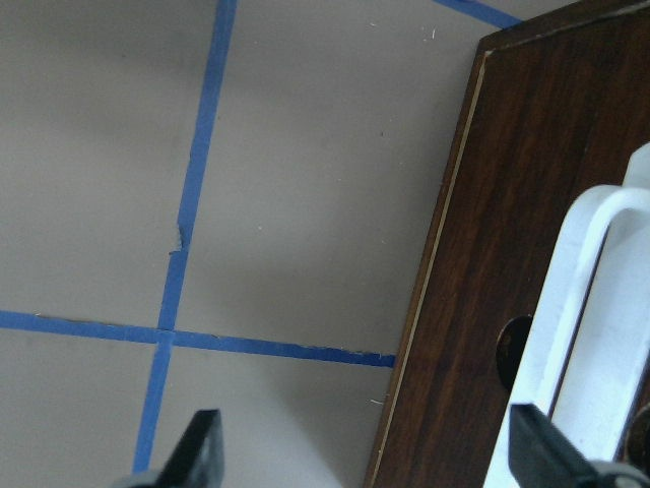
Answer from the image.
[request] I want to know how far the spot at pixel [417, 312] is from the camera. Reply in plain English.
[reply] Looking through the camera, the spot at pixel [417, 312] is about 12.7 inches away.
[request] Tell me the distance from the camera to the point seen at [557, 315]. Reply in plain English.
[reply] The scene depth at the point seen at [557, 315] is 6.4 inches.
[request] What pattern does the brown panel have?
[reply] It has a dark wood-grain pattern.
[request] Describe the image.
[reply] A gripper's dark fingertips hover over a grey surface marked with blue tape, beside a dark brown wood-look panel with a white curved-edged object on it.
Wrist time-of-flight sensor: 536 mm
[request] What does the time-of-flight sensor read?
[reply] The time-of-flight sensor reads 536 mm.
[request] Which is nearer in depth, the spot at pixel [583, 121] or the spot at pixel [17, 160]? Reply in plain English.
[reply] Of the spot at pixel [17, 160] and the spot at pixel [583, 121], the one nearer the lens is the spot at pixel [583, 121].
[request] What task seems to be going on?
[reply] Unclear; perhaps approaching the brown panel
